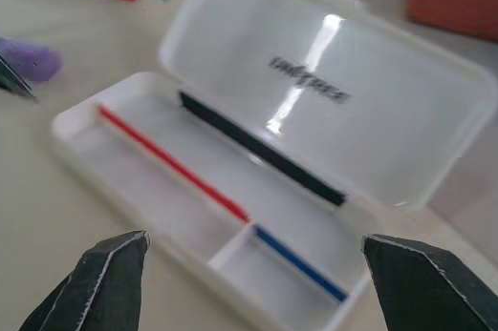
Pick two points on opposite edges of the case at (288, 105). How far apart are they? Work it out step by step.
Physical span ≈ 16.8 cm
Edges: (172, 255), (362, 10)
Span in pixels = √((362 - 172)² + (255 - 10)²) = 310 px
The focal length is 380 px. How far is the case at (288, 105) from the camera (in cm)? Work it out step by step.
Depth = focal length × physical span / span in pixels = 380 × 16.8 / 310 = 20.6 cm
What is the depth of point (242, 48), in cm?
23.3
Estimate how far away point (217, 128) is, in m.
0.24
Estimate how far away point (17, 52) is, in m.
0.26
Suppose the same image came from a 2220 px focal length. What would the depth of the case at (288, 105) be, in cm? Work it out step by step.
Depth = focal length × physical span / span in pixels = 2220 × 16.8 / 310 = 120.3 cm
